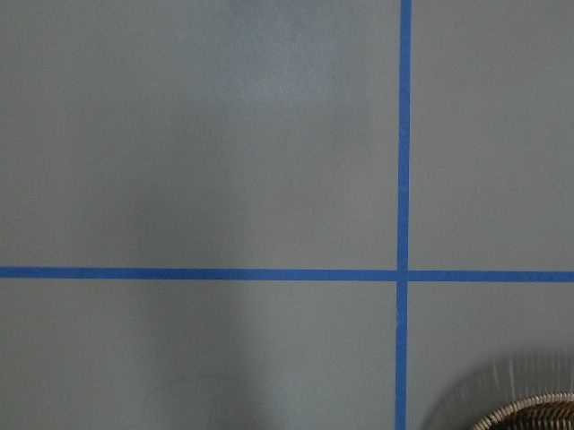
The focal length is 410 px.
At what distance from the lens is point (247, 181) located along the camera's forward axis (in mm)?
371

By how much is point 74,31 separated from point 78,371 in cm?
30.1

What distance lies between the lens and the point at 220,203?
14.56 inches

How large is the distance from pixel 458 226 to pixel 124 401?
337 mm

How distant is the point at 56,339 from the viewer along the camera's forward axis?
361 mm

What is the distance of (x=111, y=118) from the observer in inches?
14.49

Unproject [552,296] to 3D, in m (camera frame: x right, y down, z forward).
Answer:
(0.244, 0.076, 0.379)

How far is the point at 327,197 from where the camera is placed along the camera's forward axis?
0.374 m

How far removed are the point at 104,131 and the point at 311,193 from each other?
192 millimetres

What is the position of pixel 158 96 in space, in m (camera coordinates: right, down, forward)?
(-0.115, -0.105, 0.370)

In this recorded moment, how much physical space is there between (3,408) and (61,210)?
17.9 cm

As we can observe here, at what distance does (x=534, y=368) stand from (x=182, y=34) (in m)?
0.441

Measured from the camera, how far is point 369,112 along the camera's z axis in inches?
14.84

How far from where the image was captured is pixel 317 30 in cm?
37.7

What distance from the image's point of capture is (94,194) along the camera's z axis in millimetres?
366

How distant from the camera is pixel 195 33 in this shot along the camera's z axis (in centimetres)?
37.3

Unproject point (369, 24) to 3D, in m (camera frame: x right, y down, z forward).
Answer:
(0.075, -0.174, 0.379)

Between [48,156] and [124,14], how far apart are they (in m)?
0.144
